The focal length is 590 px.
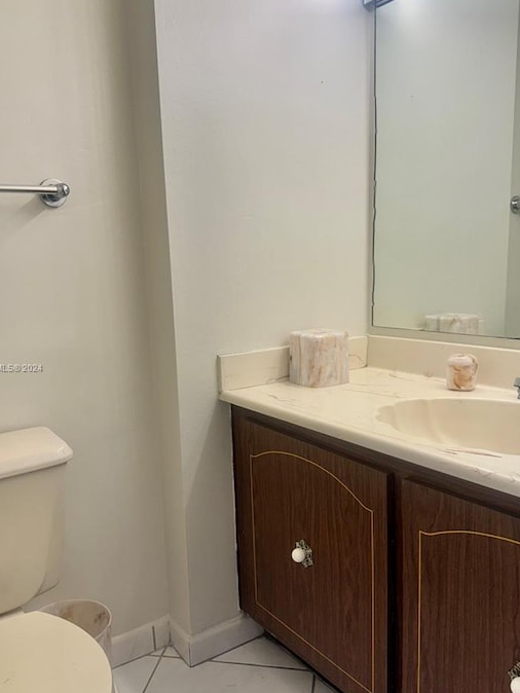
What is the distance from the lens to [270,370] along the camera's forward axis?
1621 millimetres

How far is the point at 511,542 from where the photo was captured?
3.09ft

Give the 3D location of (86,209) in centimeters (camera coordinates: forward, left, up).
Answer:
(143, 42, 33)

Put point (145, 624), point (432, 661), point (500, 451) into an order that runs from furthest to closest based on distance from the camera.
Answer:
point (145, 624) > point (500, 451) > point (432, 661)

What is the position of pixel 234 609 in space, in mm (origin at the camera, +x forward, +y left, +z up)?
(1661, 72, -748)

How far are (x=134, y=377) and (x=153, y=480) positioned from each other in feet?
0.97

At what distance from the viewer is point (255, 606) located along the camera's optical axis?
5.26ft

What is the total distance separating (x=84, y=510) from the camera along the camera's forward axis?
4.91 ft

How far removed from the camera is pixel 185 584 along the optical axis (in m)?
1.57

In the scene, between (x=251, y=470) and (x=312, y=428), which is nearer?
(x=312, y=428)

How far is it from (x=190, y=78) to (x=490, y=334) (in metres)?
0.98

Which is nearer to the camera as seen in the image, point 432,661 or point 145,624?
point 432,661

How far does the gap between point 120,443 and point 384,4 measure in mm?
1422

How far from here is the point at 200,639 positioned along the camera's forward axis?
159cm

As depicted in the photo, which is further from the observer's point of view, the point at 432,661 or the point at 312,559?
the point at 312,559

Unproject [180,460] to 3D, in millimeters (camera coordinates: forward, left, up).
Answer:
(1520, 207, -295)

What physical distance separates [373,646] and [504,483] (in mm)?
535

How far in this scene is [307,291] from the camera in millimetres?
1689

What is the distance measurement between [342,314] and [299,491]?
0.61m

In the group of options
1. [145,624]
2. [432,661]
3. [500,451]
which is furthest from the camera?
[145,624]

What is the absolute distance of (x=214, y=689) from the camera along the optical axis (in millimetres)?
1494

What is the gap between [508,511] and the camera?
3.10ft

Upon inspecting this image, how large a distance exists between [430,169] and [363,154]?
197mm
